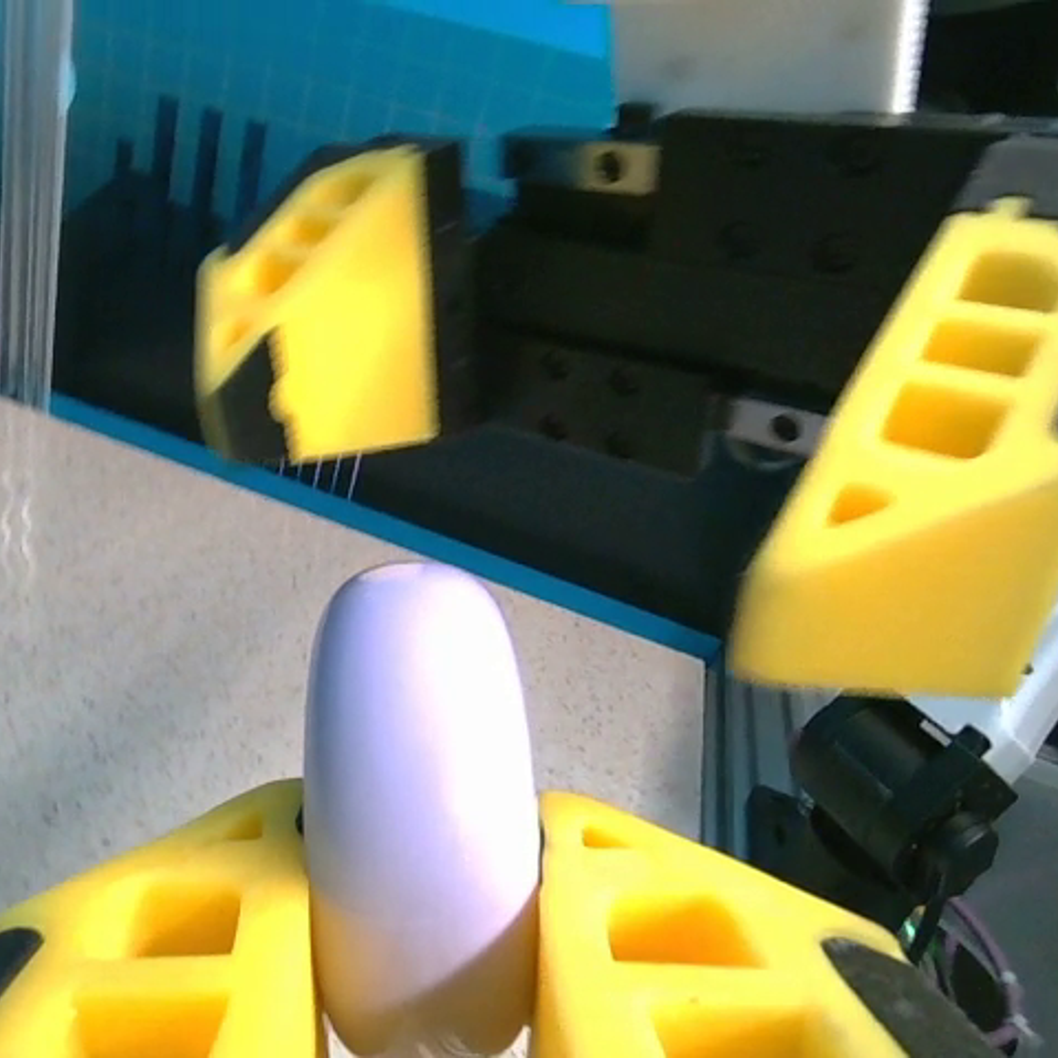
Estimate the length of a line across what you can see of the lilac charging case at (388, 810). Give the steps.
Physical size ≈ 1.9 cm
Opposite edges: (303, 810), (538, 810)
Size in the image = 538 − 303 = 235 px
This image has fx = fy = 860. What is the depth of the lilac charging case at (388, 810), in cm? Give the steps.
Distance = focal length × physical size / size in the image = 860 × 1.9 / 235 = 7.0 cm
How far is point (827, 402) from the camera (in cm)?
15.9
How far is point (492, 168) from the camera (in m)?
0.680
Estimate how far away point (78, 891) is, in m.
0.066
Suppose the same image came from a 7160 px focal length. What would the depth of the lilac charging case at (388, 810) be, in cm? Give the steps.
Distance = focal length × physical size / size in the image = 7160 × 1.9 / 235 = 57.9 cm
